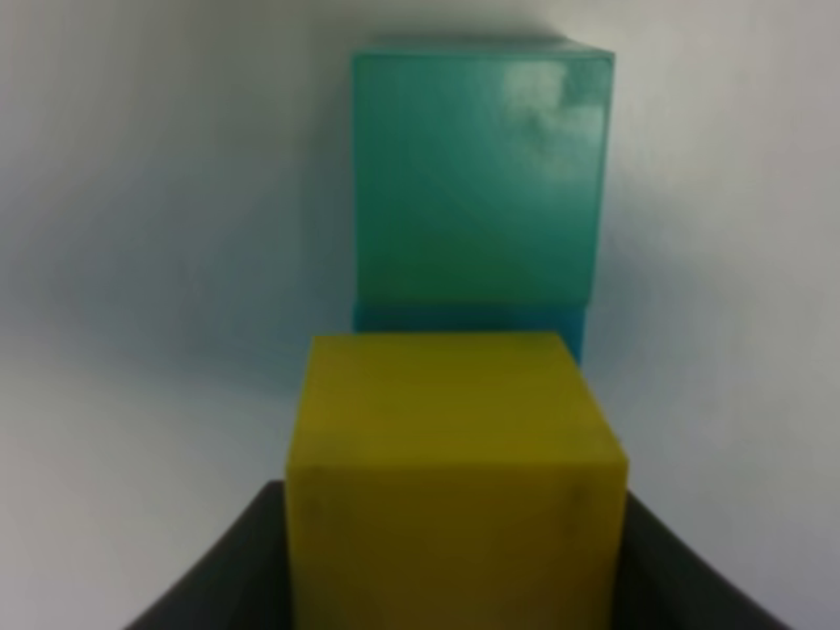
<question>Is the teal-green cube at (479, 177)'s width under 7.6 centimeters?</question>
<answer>yep</answer>
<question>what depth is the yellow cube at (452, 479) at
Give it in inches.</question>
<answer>3.9 inches</answer>
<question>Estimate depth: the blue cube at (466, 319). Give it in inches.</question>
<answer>5.8 inches</answer>
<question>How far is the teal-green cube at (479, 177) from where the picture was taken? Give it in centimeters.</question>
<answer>13.8 centimeters</answer>
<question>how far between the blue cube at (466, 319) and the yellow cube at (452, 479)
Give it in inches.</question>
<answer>2.1 inches</answer>
